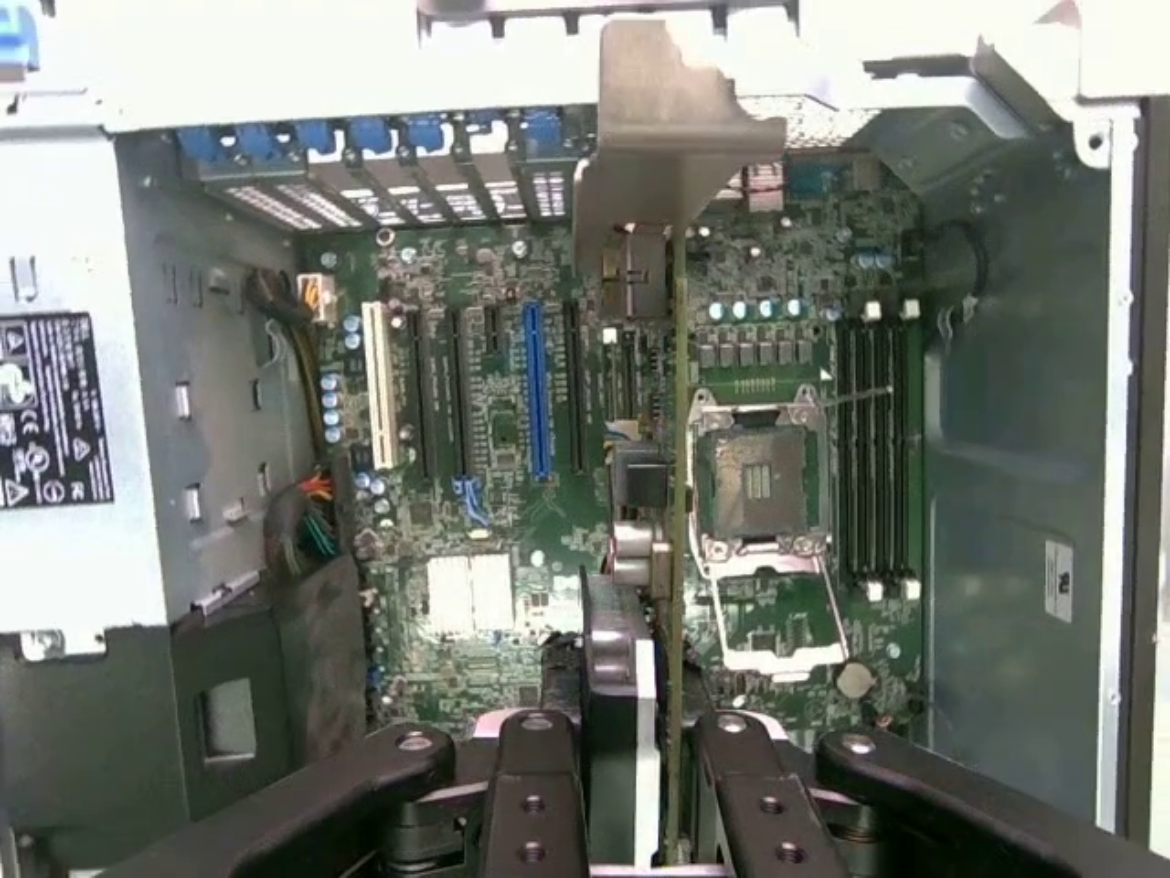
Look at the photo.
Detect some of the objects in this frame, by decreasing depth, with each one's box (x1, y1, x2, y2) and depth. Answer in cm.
CPU processor: [700, 426, 810, 540], 38.8 cm
green motherboard: [302, 159, 925, 743], 38.3 cm
blue plastic object: [521, 302, 552, 481], 38.1 cm
blue plastic object: [453, 477, 490, 527], 37.6 cm
blue plastic object: [236, 123, 282, 161], 25.6 cm
blue plastic object: [176, 126, 229, 163], 25.5 cm
blue plastic object: [523, 110, 563, 150], 25.5 cm
blue plastic object: [406, 113, 444, 152], 25.5 cm
blue plastic object: [347, 117, 393, 155], 25.5 cm
blue plastic object: [294, 121, 335, 155], 25.4 cm

